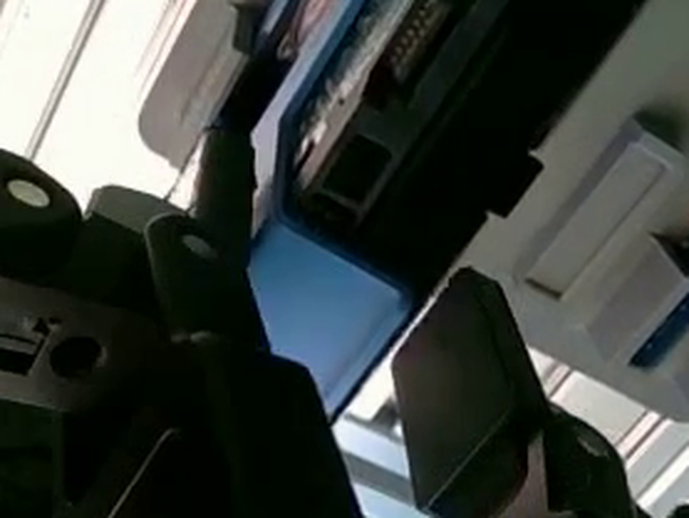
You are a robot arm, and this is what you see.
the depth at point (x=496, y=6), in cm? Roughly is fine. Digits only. 11
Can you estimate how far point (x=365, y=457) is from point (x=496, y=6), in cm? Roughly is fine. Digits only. 24
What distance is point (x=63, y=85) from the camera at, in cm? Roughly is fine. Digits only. 27
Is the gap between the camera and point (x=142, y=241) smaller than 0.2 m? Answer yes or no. Yes.
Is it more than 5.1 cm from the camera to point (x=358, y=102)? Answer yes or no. Yes.
